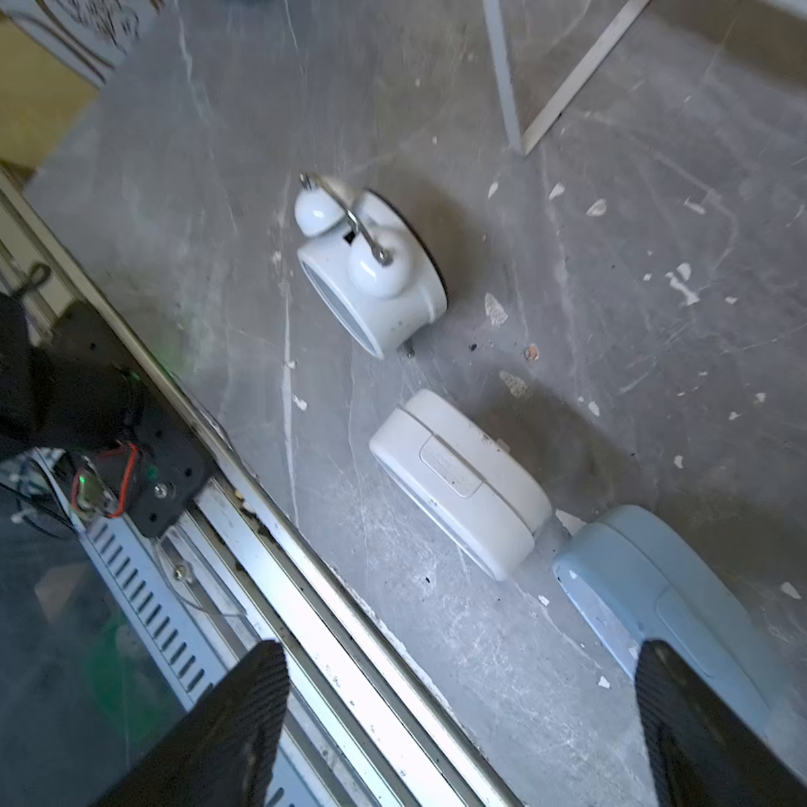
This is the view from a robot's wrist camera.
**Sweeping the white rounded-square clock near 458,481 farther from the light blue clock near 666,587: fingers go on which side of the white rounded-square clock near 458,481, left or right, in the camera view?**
Right

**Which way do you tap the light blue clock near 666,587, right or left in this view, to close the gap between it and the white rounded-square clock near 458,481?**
Left

